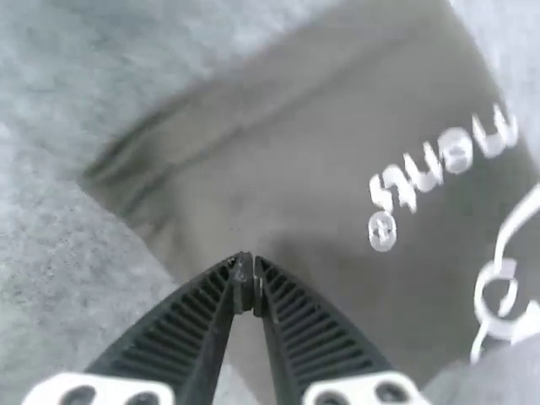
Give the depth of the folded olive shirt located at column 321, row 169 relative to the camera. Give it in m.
roughly 0.164 metres
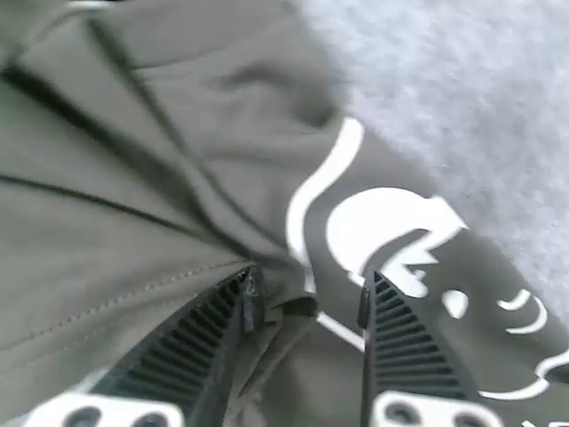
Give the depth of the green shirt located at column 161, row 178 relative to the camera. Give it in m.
roughly 0.130 metres
